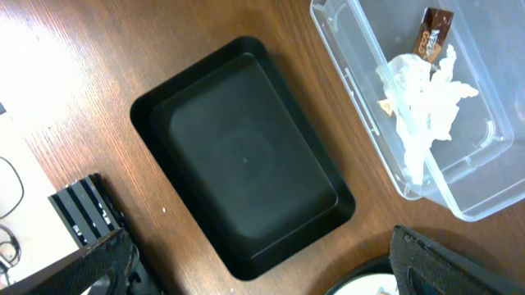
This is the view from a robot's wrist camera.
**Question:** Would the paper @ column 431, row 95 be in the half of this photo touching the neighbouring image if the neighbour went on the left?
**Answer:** No

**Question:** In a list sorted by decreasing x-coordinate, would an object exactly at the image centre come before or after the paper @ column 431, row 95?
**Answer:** After

